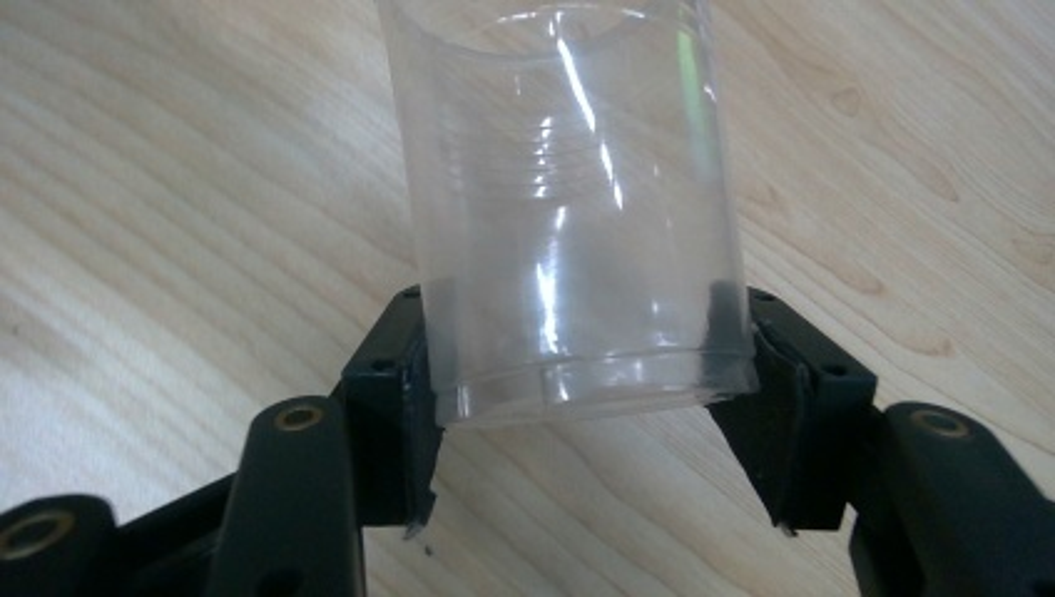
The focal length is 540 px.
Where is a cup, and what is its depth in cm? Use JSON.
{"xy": [583, 292], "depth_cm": 7.3}
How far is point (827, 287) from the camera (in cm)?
18.3
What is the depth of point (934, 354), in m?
0.19
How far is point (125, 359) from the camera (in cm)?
12.5
